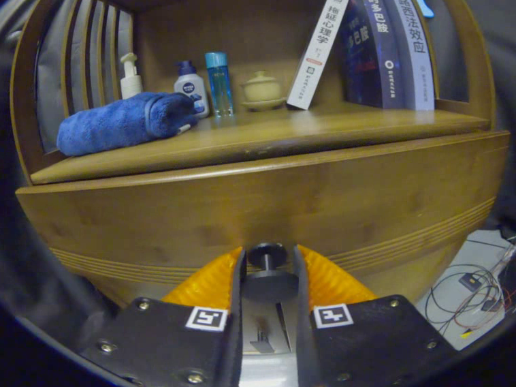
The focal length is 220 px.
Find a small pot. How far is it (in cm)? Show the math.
Location: (261, 88)
Opposite edges: (242, 87), (280, 84)
Apparent size = √((280 - 242)² + (87 - 84)²) = 38 px
Real size ≈ 6.5 cm
Distance from the camera = focal length · real size / apparent size = 220 · 6.5 / 38 = 37.6 cm
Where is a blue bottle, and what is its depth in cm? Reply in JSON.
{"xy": [215, 57], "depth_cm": 34.7}
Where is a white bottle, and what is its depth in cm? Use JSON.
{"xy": [188, 84], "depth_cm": 37.7}
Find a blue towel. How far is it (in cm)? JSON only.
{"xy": [139, 118], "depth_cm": 19.3}
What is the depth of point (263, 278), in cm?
11.1
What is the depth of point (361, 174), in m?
0.139
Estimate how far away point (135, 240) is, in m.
0.142
